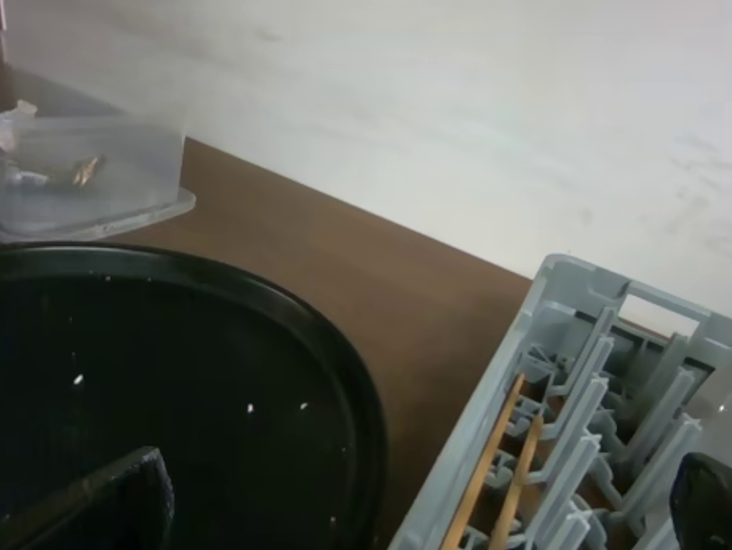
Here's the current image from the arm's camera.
1. Lateral shift needed to align the end effector with the chopsticks at 515,485?
59 millimeters to the right
2. What forward distance along the tool axis separates the fingertips from the chopsticks at 515,485?
~161 millimeters
